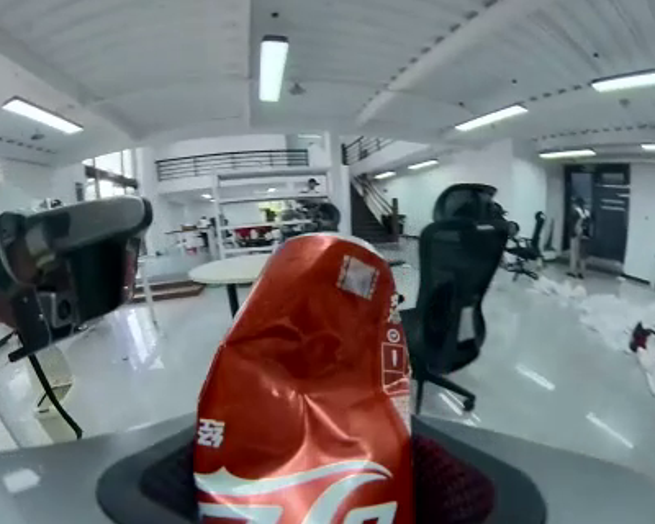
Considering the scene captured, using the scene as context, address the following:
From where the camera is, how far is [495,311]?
2.608 metres

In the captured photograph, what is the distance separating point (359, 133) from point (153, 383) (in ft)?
15.558

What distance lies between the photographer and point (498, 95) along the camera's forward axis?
2.895 meters

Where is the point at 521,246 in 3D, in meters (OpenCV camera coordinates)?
(3.543, -0.371, 3.901)

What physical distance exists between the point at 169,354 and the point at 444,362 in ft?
7.020

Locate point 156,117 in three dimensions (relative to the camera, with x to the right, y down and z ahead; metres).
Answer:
(-2.559, -2.297, 3.076)

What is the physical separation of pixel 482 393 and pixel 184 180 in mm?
7404

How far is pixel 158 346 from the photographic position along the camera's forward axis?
1.968 meters

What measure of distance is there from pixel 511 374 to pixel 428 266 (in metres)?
1.399

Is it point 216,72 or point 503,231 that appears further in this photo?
point 216,72

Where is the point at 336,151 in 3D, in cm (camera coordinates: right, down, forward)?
(16.7, -197.9, 428.6)

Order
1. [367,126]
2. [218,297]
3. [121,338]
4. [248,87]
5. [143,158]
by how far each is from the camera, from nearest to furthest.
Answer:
[121,338] → [248,87] → [218,297] → [367,126] → [143,158]

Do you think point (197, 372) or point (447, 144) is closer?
point (197, 372)

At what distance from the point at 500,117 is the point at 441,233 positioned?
320.4cm

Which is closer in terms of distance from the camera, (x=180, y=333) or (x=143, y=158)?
(x=180, y=333)

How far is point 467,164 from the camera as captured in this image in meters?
5.107

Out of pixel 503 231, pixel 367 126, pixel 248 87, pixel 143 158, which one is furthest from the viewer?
pixel 143 158

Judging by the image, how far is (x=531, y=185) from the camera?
4.315 metres

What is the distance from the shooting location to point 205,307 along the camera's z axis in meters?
3.043

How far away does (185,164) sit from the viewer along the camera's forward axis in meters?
5.904

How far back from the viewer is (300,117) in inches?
158.29

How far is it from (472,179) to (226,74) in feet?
16.770

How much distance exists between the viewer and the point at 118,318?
2643 millimetres
